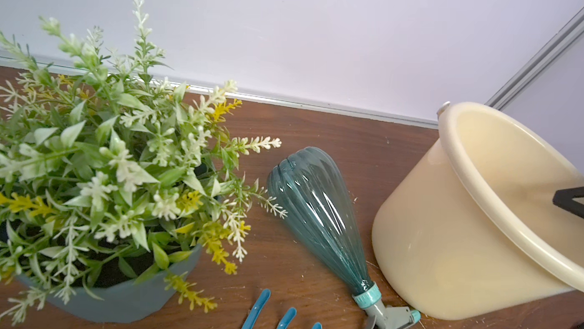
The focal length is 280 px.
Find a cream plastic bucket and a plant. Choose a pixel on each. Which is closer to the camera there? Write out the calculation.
Cream plastic bucket: at (477, 246), depth ≈ 25.0 cm
Plant: at (96, 165), depth ≈ 12.5 cm
Comparison: 12.5 < 25.0
Answer: plant
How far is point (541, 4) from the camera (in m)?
0.533
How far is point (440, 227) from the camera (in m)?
0.274
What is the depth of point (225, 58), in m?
0.460
